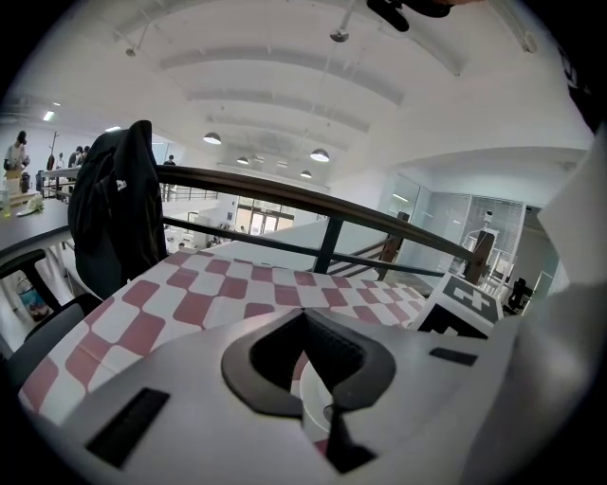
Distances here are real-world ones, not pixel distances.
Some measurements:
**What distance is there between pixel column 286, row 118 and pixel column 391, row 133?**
About 278.8 centimeters

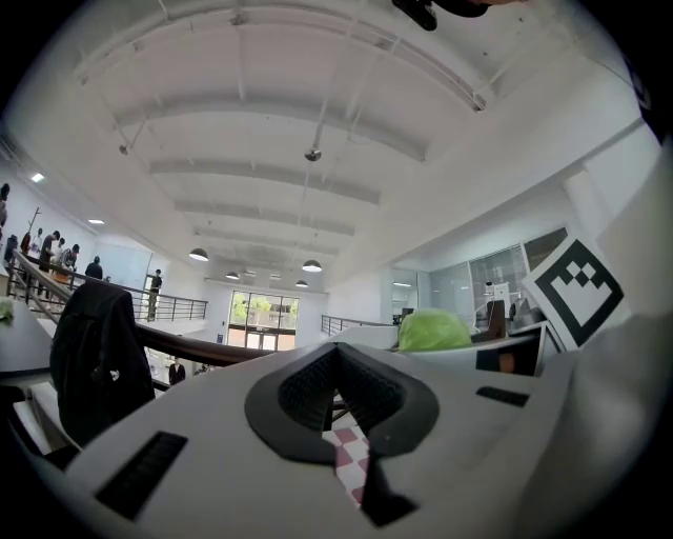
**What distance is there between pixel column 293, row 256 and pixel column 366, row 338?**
About 408.5 centimeters

